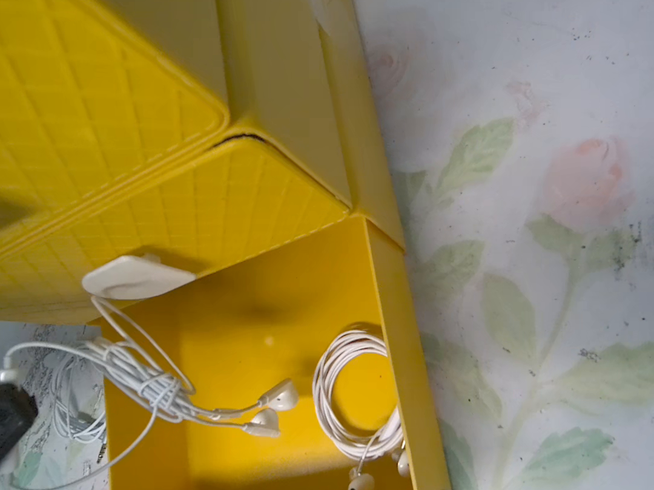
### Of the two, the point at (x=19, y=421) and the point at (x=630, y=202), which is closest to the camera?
the point at (x=19, y=421)

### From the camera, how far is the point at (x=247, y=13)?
approximately 13.3 centimeters

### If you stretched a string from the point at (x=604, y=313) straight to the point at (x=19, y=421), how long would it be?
approximately 24.6 centimeters

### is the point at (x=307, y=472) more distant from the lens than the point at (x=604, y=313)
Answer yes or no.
yes

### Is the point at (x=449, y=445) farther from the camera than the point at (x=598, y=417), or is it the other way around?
the point at (x=449, y=445)

